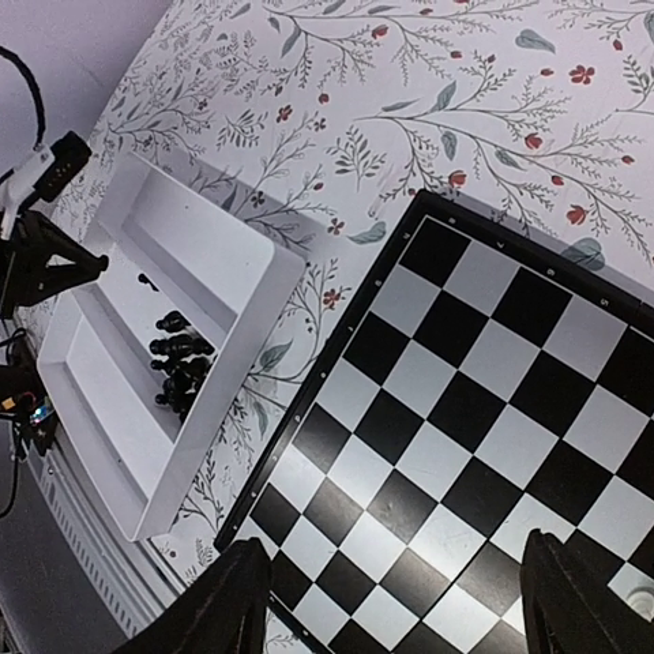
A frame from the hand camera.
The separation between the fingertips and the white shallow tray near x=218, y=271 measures 12.0 in.
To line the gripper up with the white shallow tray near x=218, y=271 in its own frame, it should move 5.2 in left and 1.0 in down.
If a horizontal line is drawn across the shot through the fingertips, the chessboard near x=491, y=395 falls above it.
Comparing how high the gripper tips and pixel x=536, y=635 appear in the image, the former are higher.
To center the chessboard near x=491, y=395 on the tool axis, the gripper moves 2.0 in right and 1.7 in down.
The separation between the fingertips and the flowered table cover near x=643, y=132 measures 10.2 in.
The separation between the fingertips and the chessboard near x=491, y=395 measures 5.7 in.
